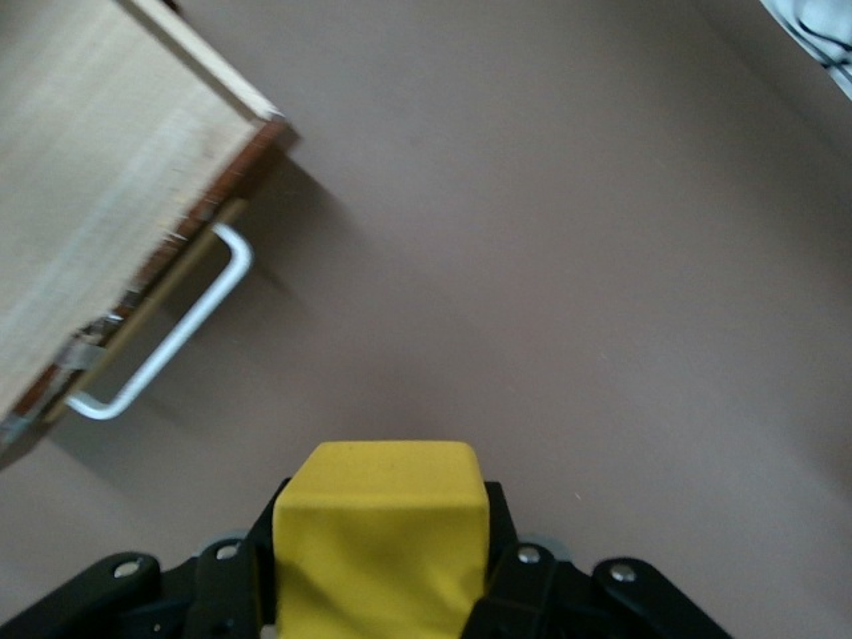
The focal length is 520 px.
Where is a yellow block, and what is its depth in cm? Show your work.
Location: (380, 525)
Opposite edges: (274, 540), (487, 540)
Apparent size = 487 - 274 = 213 px
Actual size ≈ 4.8 cm
Distance from the camera = focal length · actual size / apparent size = 520 · 4.8 / 213 = 11.7 cm
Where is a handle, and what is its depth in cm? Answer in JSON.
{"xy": [93, 409], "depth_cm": 35.6}
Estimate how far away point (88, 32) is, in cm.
34.2
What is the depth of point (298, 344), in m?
0.49
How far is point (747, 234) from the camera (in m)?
0.49
